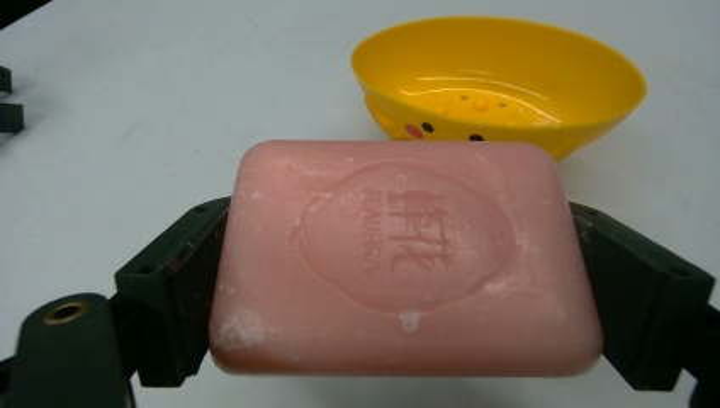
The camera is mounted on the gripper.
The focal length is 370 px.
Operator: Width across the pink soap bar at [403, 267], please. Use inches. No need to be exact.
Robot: about 2 inches
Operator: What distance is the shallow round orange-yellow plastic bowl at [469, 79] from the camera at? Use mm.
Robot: about 198 millimeters
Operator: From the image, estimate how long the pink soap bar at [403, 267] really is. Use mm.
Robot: about 72 millimeters
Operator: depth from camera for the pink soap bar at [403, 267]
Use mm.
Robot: about 72 millimeters
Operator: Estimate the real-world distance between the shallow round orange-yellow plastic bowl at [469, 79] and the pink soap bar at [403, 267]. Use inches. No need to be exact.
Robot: about 6 inches
